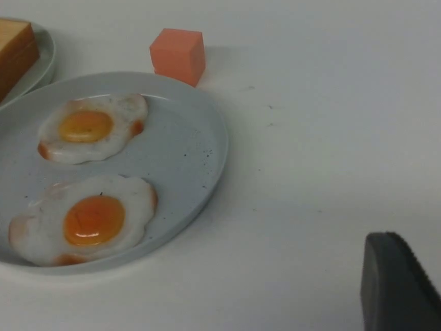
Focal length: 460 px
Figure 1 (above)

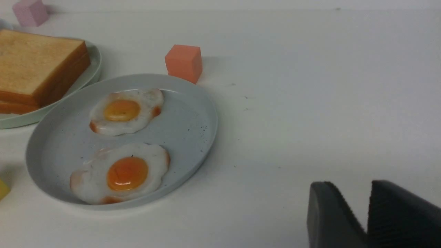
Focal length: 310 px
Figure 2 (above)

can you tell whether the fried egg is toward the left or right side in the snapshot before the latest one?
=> Left.
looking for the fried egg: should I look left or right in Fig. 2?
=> Left.
